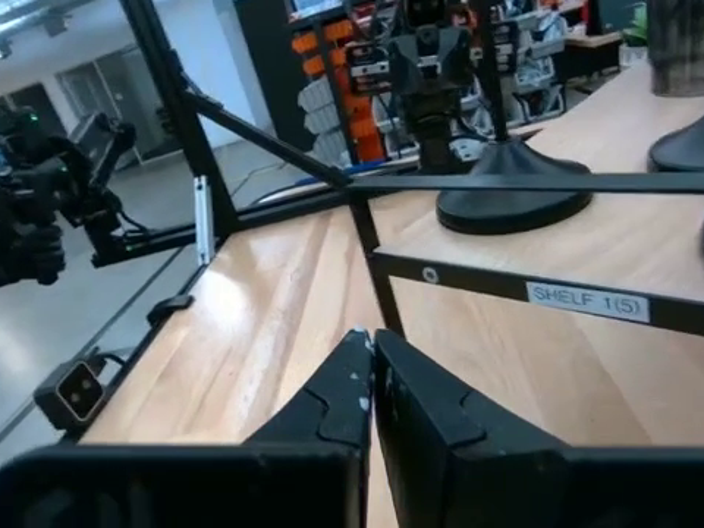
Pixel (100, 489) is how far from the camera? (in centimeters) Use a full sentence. The distance between the lens and pixel (100, 489) is 3.3 centimetres.
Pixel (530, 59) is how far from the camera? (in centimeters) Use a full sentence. The distance between the lens and pixel (530, 59) is 219.7 centimetres.
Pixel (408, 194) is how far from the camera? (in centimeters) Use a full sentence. The distance between the lens and pixel (408, 194) is 73.9 centimetres.
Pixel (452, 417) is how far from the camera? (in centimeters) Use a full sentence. The distance between the lens and pixel (452, 417) is 6.5 centimetres.
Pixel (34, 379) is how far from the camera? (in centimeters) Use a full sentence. The distance between the lens and pixel (34, 379) is 248.4 centimetres.
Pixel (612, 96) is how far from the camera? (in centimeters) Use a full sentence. The distance between the lens and pixel (612, 96) is 33.9 centimetres.
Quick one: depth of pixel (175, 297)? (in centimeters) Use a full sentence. The depth at pixel (175, 297) is 61.3 centimetres.
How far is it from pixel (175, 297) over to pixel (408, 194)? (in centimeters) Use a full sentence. A string stretched from pixel (175, 297) to pixel (408, 194) would measure 37.6 centimetres.
